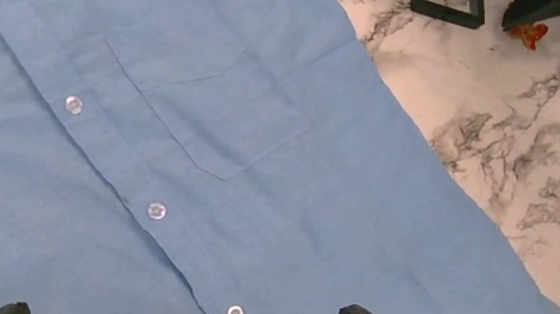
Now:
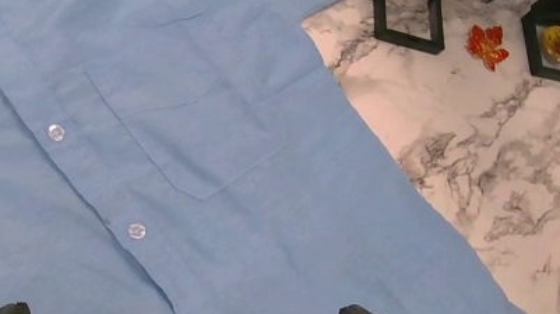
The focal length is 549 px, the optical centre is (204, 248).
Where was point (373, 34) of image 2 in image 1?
[409, 5]
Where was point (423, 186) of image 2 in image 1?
[456, 169]
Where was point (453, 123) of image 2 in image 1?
[489, 103]
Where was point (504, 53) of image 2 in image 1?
[545, 29]
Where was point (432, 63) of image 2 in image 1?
[470, 38]
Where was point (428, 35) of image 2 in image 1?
[467, 8]
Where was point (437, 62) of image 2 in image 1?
[476, 37]
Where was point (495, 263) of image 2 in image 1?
[527, 252]
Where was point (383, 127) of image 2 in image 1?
[416, 106]
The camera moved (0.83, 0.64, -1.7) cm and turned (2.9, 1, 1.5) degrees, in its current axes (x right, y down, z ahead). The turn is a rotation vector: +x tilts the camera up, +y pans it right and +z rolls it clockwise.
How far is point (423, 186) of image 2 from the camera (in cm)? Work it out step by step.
In image 1: (456, 169)
Lens distortion: small
Without the rotation = (456, 169) rotated by (-2.9, -1, -1.5) degrees = (441, 191)
Parallax in x = 441 - 423 = 18 px
Pixels from centre = 441 - 204 = 237 px
Depth = (focal length × move right - pixels from centre × move ahead) / parallax = (549 × 0.83 - 237 × (-1.7)) / 18 = (455.67 - (-402.9)) / 18 = 858.57 / 18 = 47.7 cm
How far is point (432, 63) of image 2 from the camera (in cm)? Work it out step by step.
In image 1: (470, 38)
Lens distortion: small
Without the rotation = (470, 38) rotated by (-2.9, -1, -1.5) degrees = (449, 64)
Parallax in x = 449 - 432 = 17 px
Pixels from centre = 449 - 204 = 245 px
Depth = (focal length × move right - pixels from centre × move ahead) / parallax = (549 × 0.83 - 245 × (-1.7)) / 17 = (455.67 - (-416.5)) / 17 = 872.17 / 17 = 51.3 cm
